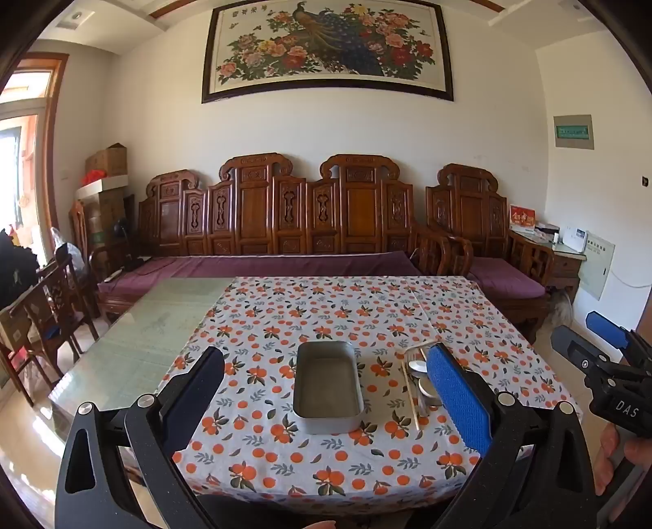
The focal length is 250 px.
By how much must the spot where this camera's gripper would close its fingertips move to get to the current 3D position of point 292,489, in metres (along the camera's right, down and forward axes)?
(-0.051, 0.293, 0.149)

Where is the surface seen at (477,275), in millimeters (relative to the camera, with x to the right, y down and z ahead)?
(839, -9, 1202)

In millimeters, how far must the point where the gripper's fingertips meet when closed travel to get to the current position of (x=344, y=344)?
440

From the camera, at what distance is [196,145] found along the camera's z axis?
149.4cm

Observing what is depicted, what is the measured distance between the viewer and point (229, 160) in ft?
4.972

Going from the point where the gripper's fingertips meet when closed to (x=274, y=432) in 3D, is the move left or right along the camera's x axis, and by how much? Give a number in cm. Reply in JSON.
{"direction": "left", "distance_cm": 9.2}

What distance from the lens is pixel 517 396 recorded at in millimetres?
395

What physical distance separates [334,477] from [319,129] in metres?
1.748

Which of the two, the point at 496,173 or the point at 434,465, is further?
the point at 496,173

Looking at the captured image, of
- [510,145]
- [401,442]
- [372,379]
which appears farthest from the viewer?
[510,145]

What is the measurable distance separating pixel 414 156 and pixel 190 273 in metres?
1.632

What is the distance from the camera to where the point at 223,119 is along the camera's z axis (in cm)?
142.8

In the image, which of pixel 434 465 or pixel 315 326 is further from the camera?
pixel 315 326

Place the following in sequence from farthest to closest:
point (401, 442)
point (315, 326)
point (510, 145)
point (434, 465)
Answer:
point (510, 145) → point (315, 326) → point (401, 442) → point (434, 465)

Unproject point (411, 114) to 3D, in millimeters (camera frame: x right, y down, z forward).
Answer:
(593, -1117, 1391)

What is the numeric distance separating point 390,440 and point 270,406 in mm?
237

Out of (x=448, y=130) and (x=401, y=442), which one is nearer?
(x=401, y=442)

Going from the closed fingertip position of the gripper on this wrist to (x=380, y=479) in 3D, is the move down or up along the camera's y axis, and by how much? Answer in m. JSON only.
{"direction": "down", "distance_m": 0.285}

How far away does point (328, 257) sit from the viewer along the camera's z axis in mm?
1545

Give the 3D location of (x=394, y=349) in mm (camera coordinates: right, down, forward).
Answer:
(175, 184, 600)

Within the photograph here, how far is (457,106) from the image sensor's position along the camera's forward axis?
1.324 m

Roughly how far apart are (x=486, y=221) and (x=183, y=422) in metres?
1.971

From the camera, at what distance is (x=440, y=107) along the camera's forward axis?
1.345m

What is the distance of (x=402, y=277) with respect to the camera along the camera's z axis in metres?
0.999

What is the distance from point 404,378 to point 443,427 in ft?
0.505

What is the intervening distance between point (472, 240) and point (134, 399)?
197.6 centimetres

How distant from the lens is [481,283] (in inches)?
43.79
